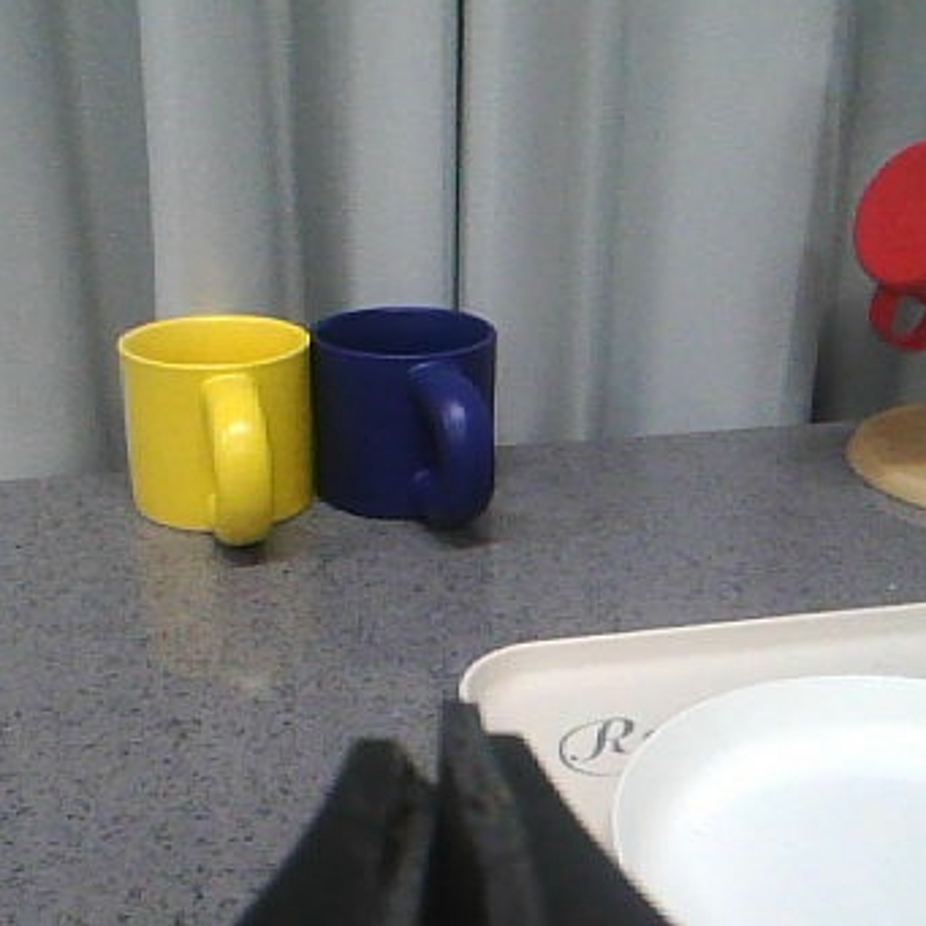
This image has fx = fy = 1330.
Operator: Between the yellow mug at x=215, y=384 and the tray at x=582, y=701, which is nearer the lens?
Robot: The tray.
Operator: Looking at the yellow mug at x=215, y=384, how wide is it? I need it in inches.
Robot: Roughly 3.3 in.
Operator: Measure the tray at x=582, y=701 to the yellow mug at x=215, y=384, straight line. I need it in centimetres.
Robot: Roughly 21.9 cm.
